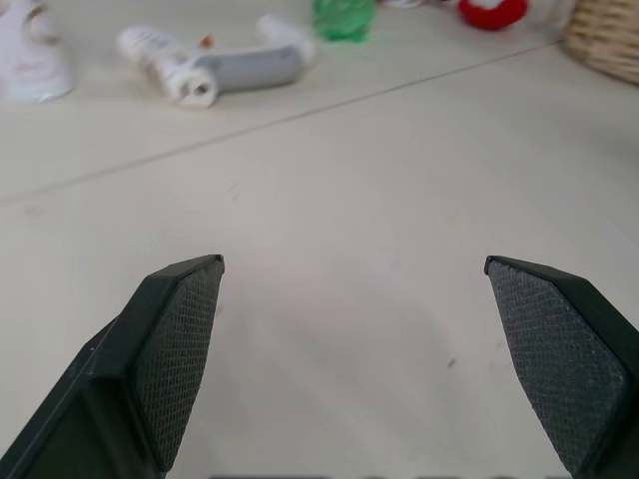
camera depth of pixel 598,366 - 6.2 cm.
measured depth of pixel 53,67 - 27.1 cm.
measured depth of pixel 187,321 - 7.9 cm.
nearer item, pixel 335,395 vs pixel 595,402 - Pixel 595,402.
